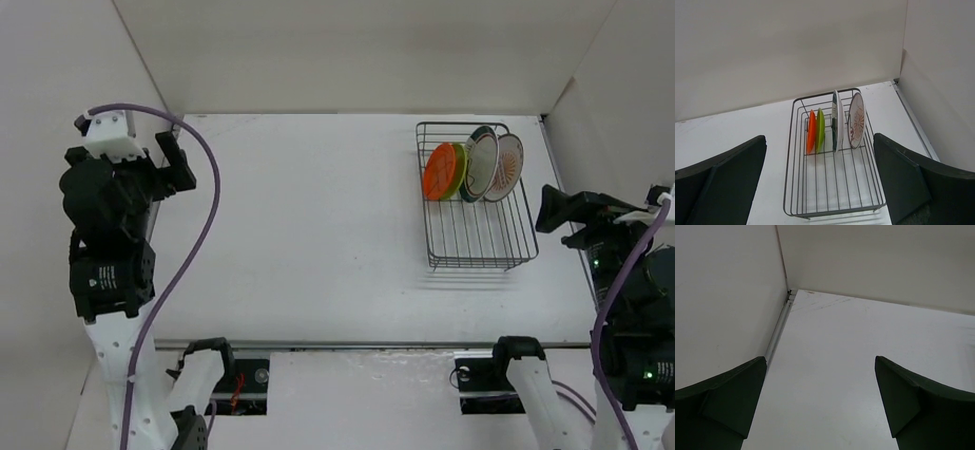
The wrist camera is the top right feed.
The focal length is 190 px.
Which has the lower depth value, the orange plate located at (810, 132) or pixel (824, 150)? The closer one is the orange plate located at (810, 132).
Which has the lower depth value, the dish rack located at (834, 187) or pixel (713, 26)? The closer one is the dish rack located at (834, 187).
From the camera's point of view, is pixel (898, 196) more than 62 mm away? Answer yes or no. Yes.
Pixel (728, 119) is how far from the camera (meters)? Somewhere near 0.865 m.
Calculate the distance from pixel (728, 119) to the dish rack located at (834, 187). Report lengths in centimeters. About 60.9 cm, straight-line.
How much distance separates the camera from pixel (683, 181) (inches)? Somewhere near 2.5 in.
